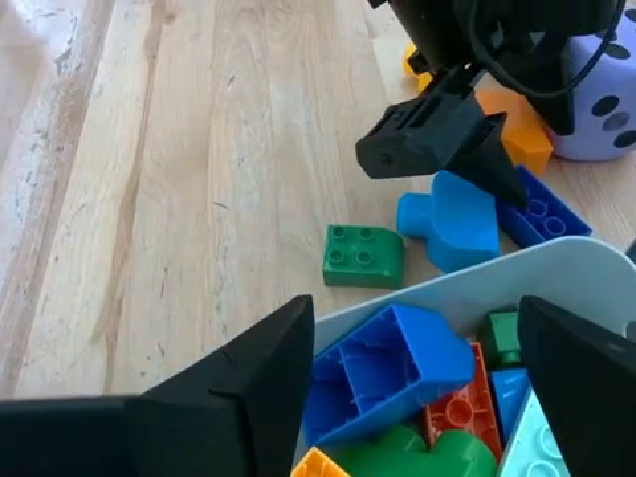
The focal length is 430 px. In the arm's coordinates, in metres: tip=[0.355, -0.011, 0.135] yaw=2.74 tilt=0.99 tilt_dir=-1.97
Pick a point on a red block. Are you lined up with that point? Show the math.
Red block: pixel (463, 406)
Going straight down, the gripper lands at: (406, 387)
Offset right in the picture ≈ 0.028 m
Offset up in the picture ≈ 0.003 m
Picture right, in the arm's axes = (cos(yaw), sin(yaw)) = (cos(2.74), sin(2.74)) = (-0.920, 0.391)
Picture up, in the arm's axes = (-sin(yaw), cos(yaw)) = (-0.391, -0.920)
Move = offset right * picture right + offset up * picture up = 0.028 * (-0.920, 0.391) + 0.003 * (-0.391, -0.920) = (-0.027, 0.008) m
Target = tip + move = (0.355, -0.011) + (-0.027, 0.008) = (0.328, -0.003) m
Length of the move = sqrt((-0.027)^2 + 0.008^2) = 0.028 m
Lined up (within 0.02 m)? 0.028 >= 0.02, so no
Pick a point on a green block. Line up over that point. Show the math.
Green block: pixel (502, 335)
Going straight down, the gripper lands at: (406, 387)
Offset right in the picture ≈ 0.051 m
Offset up in the picture ≈ 0.036 m
Picture right, in the arm's axes = (cos(yaw), sin(yaw)) = (cos(2.74), sin(2.74)) = (-0.920, 0.391)
Picture up, in the arm's axes = (-sin(yaw), cos(yaw)) = (-0.391, -0.920)
Move = offset right * picture right + offset up * picture up = 0.051 * (-0.920, 0.391) + 0.036 * (-0.391, -0.920) = (-0.061, -0.013) m
Target = tip + move = (0.355, -0.011) + (-0.061, -0.013) = (0.294, -0.024) m
Length of the move = sqrt((-0.061)^2 + (-0.013)^2) = 0.062 m
Lined up before moving (within 0.02 m)? 0.062 >= 0.02, so no
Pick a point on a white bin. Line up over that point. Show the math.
White bin: pixel (588, 286)
Going straight down, the gripper lands at: (406, 387)
Offset right in the picture ≈ 0.089 m
Offset up in the picture ≈ 0.051 m
Picture right, in the arm's axes = (cos(yaw), sin(yaw)) = (cos(2.74), sin(2.74)) = (-0.920, 0.391)
Picture up, in the arm's axes = (-sin(yaw), cos(yaw)) = (-0.391, -0.920)
Move = offset right * picture right + offset up * picture up = 0.089 * (-0.920, 0.391) + 0.051 * (-0.391, -0.920) = (-0.102, -0.012) m
Target = tip + move = (0.355, -0.011) + (-0.102, -0.012) = (0.253, -0.023) m
Length of the move = sqrt((-0.102)^2 + (-0.012)^2) = 0.103 m
Lined up before moving (within 0.02 m)? 0.103 >= 0.02, so no
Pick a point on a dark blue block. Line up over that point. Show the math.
Dark blue block: pixel (543, 211)
Going straight down, the gripper lands at: (406, 387)
Offset right in the picture ≈ 0.093 m
Offset up in the picture ≈ 0.122 m
Picture right, in the arm's axes = (cos(yaw), sin(yaw)) = (cos(2.74), sin(2.74)) = (-0.920, 0.391)
Picture up, in the arm's axes = (-sin(yaw), cos(yaw)) = (-0.391, -0.920)
Move = offset right * picture right + offset up * picture up = 0.093 * (-0.920, 0.391) + 0.122 * (-0.391, -0.920) = (-0.133, -0.076) m
Target = tip + move = (0.355, -0.011) + (-0.133, -0.076) = (0.222, -0.087) m
Length of the move = sqrt((-0.133)^2 + (-0.076)^2) = 0.153 m
Lined up before moving (within 0.02 m)? 0.153 >= 0.02, so no
